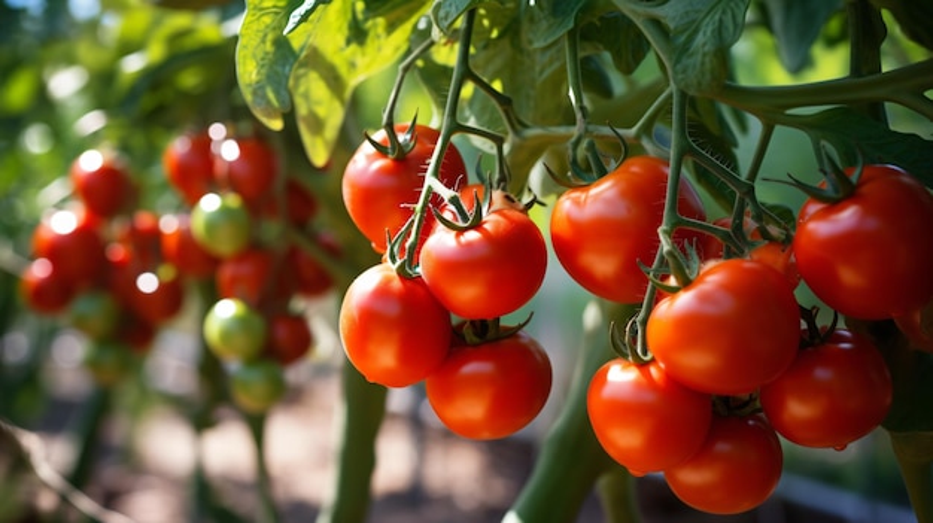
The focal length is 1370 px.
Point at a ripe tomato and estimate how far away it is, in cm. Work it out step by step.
Location: (617, 227)
Edges: (571, 276), (668, 166)
Size in pixels = sqrt((668 - 571)**2 + (276 - 166)**2) = 147 px
Actual size ~ 5.6 cm
Depth = focal length * actual size / size in pixels = 1370 * 5.6 / 147 = 52.2 cm
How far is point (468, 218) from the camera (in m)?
0.534
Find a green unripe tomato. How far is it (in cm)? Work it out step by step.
Location: (221, 224)
Edges: (207, 194), (236, 254)
Size in pixels = sqrt((236 - 207)**2 + (254 - 194)**2) = 67 px
Actual size ~ 4.5 cm
Depth = focal length * actual size / size in pixels = 1370 * 4.5 / 67 = 92.0 cm
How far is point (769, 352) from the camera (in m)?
0.489
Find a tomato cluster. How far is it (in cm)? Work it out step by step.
Location: (769, 347)
Edges: (629, 470), (930, 201)
Size in pixels = sqrt((930 - 629)**2 + (470 - 201)**2) = 404 px
Actual size ~ 14.9 cm
Depth = focal length * actual size / size in pixels = 1370 * 14.9 / 404 = 50.5 cm
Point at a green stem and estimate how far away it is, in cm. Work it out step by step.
Location: (441, 140)
Edges: (409, 271), (474, 9)
Size in pixels = sqrt((474 - 409)**2 + (271 - 9)**2) = 270 px
Actual size ~ 10.9 cm
Depth = focal length * actual size / size in pixels = 1370 * 10.9 / 270 = 55.3 cm
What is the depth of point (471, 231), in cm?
53.0
